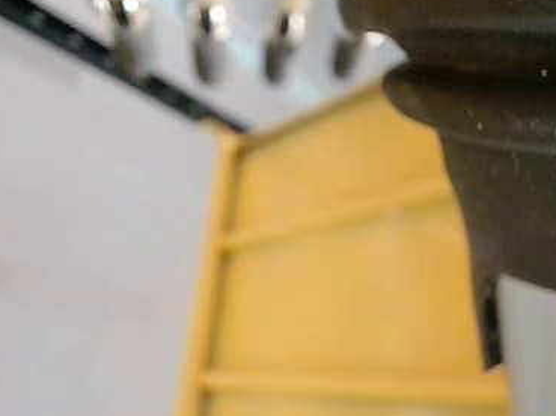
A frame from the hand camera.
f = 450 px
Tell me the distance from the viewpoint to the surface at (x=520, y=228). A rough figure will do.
9 centimetres

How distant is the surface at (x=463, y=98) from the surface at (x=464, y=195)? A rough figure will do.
2 centimetres

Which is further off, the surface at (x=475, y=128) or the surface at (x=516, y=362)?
The surface at (x=516, y=362)

